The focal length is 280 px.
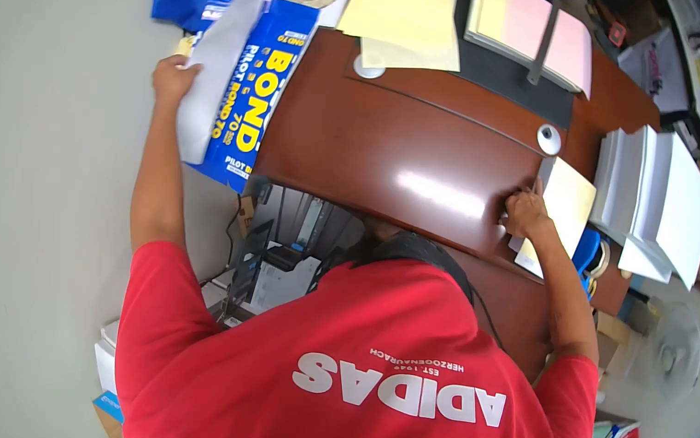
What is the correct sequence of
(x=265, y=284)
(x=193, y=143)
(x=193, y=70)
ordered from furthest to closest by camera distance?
(x=265, y=284)
(x=193, y=143)
(x=193, y=70)

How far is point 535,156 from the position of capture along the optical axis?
1.739 ft

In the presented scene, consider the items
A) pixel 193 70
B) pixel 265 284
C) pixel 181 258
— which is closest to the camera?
pixel 181 258

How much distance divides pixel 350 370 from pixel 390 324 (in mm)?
76

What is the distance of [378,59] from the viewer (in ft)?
1.79

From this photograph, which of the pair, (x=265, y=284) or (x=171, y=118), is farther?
(x=265, y=284)

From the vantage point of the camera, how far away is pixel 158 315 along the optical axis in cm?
19.1

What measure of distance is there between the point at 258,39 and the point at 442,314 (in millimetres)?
678

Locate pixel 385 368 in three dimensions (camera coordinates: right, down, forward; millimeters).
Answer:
(33, 129, 219)

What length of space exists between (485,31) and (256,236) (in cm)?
91.9

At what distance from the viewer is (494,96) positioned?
0.53 metres

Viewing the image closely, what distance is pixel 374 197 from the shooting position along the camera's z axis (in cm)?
62.7

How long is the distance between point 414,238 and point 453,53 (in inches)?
16.32

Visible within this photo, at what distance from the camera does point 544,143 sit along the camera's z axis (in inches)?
20.25

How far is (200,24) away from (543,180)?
0.87 m

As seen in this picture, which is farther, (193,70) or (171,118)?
(193,70)

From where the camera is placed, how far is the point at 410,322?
0.29 m

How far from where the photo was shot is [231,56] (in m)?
0.52

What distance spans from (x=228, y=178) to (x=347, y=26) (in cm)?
45.9

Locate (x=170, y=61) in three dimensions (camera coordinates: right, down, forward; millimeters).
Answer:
(-315, -286, 369)

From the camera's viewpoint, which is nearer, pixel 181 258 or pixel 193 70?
pixel 181 258

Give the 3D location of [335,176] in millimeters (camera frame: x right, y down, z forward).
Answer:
(-32, -98, 651)

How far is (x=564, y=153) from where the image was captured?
506 millimetres
